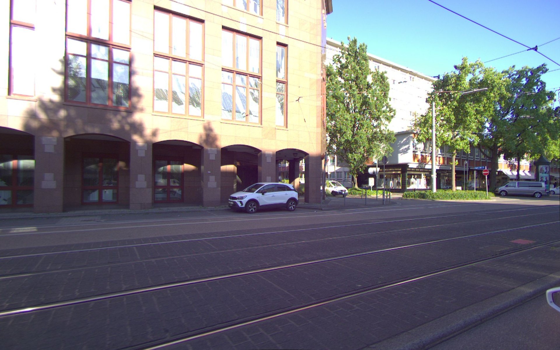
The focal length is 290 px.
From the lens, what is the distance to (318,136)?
66.9ft

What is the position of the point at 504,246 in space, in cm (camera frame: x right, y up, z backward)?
(476, -143, -616)

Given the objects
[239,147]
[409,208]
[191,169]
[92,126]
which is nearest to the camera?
[92,126]

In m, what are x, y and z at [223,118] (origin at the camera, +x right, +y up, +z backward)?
(-3.46, 3.30, -16.92)

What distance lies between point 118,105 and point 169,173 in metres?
5.53

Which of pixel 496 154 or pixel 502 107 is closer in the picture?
pixel 502 107

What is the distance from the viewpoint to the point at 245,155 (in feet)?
75.9

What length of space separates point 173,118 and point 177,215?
238 inches

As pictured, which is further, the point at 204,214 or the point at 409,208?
the point at 409,208

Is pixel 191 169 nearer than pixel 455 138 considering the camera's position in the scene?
Yes

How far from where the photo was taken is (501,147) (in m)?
46.7

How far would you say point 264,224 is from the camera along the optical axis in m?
8.72

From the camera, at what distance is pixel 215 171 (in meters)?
16.7

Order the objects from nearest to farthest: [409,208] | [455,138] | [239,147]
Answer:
1. [409,208]
2. [239,147]
3. [455,138]

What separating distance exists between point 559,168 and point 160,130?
91.9 m

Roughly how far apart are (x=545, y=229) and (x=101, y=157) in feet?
66.2

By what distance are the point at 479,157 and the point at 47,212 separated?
57.8 meters

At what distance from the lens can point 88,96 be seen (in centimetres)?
1387

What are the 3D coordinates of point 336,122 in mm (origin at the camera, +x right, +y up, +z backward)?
(6819, 6623, -36087)

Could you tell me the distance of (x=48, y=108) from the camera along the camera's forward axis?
1280 centimetres

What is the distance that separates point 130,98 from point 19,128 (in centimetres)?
584

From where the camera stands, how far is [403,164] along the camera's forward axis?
132 feet

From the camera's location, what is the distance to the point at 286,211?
46.0ft
